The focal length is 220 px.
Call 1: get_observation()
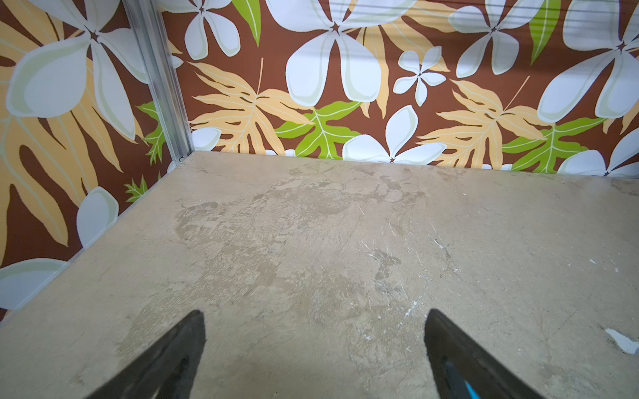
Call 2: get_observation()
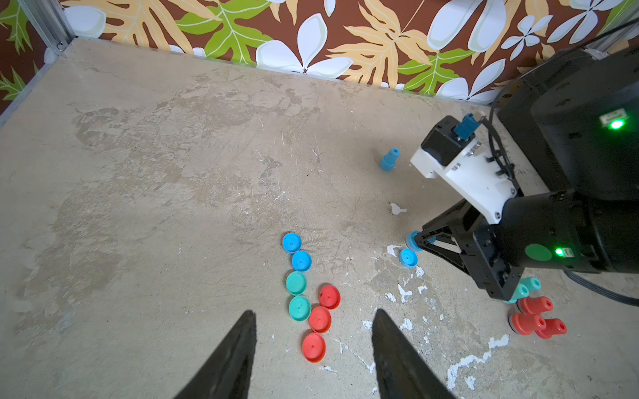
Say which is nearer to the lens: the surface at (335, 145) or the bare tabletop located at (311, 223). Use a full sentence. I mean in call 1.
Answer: The nearer to the camera, of the surface at (335, 145) and the bare tabletop located at (311, 223), is the bare tabletop located at (311, 223).
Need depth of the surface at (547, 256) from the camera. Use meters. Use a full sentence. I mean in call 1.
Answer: The surface at (547, 256) appears at a camera distance of 0.288 m.
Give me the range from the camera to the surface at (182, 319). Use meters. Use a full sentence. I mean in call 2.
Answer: Along the camera's viewing axis, the surface at (182, 319) is 0.237 m out.
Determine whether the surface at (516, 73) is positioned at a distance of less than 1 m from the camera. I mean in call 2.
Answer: Yes
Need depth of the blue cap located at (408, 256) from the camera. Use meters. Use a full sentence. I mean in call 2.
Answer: The blue cap located at (408, 256) lies at roughly 0.336 m from the camera.
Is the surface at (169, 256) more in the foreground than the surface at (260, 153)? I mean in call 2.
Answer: Yes
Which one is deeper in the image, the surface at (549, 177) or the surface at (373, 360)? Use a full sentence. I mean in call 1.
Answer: Of the surface at (373, 360) and the surface at (549, 177), the one with the larger depth is the surface at (549, 177).
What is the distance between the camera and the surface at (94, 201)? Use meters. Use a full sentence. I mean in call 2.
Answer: The surface at (94, 201) sits 0.275 m from the camera.
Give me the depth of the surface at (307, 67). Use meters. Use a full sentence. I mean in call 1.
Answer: The surface at (307, 67) sits 0.425 m from the camera.
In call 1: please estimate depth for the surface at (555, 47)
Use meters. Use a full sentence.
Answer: From the lens, the surface at (555, 47) is about 0.395 m away.
